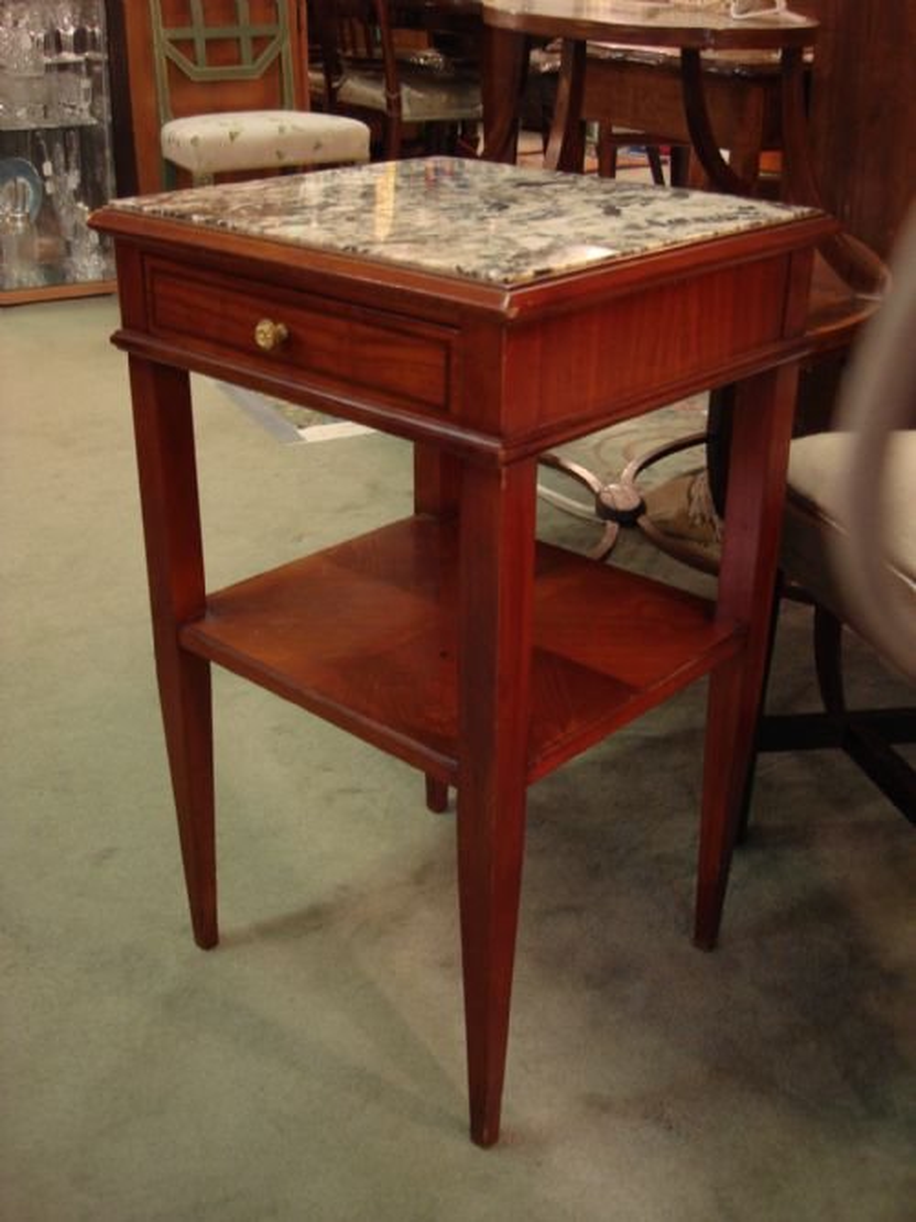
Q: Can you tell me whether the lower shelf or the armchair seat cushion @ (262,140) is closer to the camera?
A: the lower shelf
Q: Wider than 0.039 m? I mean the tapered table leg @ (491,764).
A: yes
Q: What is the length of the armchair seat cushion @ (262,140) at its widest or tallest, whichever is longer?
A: 0.43 m
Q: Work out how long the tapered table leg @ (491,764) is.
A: 0.54 m
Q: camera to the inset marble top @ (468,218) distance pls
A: 1.76 m
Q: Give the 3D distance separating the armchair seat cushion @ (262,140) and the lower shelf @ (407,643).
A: 2.69 m
